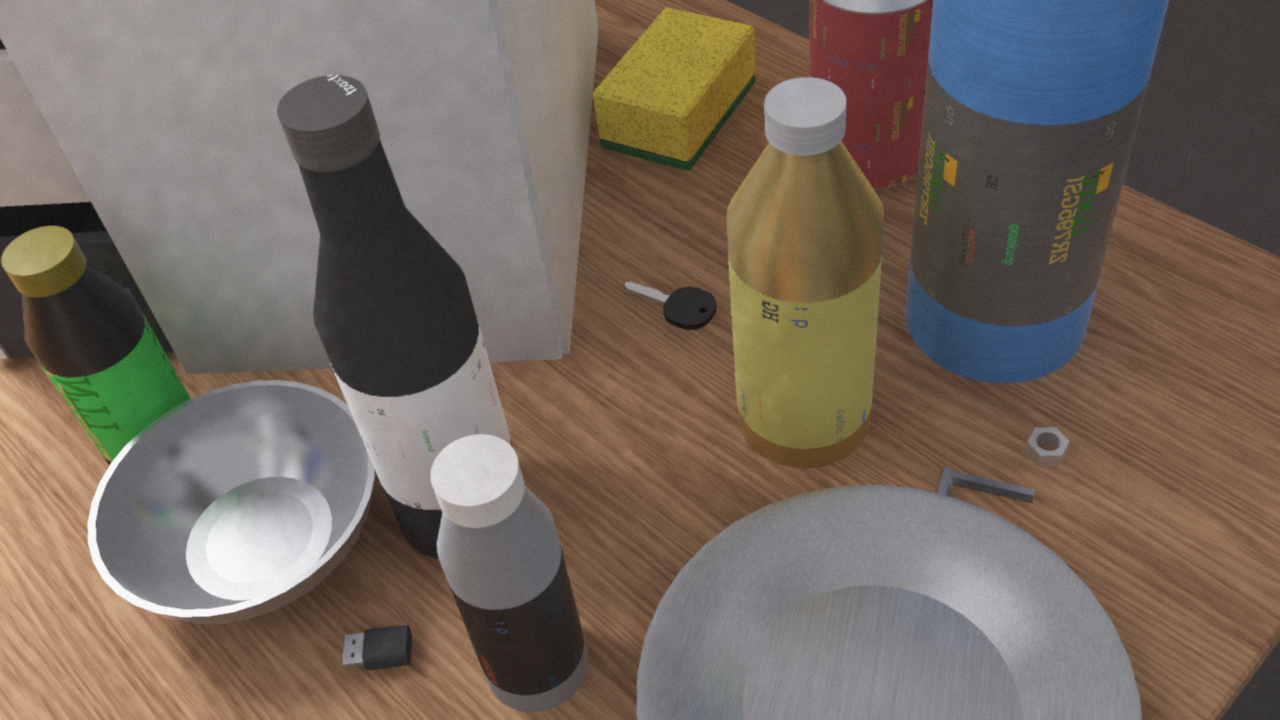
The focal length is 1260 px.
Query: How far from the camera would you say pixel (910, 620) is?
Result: 0.522 metres.
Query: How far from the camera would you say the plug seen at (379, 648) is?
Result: 0.530 metres.
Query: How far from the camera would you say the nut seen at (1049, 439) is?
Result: 0.576 metres.
